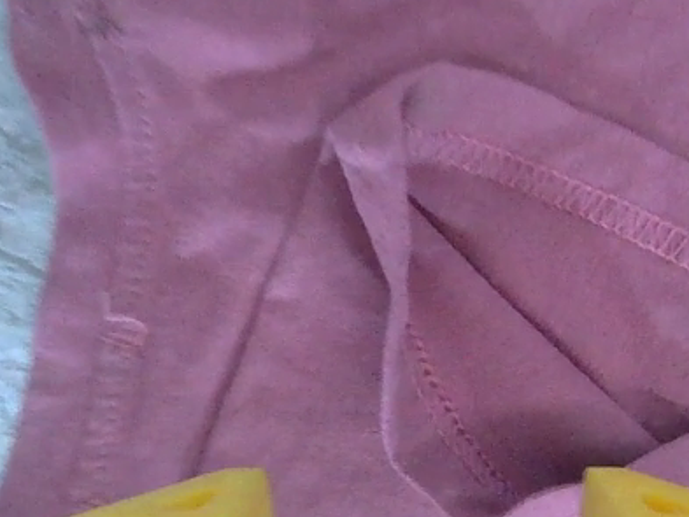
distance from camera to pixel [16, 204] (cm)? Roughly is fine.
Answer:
roughly 15 cm
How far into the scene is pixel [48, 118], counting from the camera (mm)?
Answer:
roughly 152 mm
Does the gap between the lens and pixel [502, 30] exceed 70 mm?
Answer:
yep
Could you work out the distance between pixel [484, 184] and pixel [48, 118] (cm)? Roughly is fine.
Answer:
roughly 9 cm
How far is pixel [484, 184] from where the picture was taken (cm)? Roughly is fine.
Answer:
roughly 15 cm
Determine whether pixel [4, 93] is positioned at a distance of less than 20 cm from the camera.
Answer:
yep
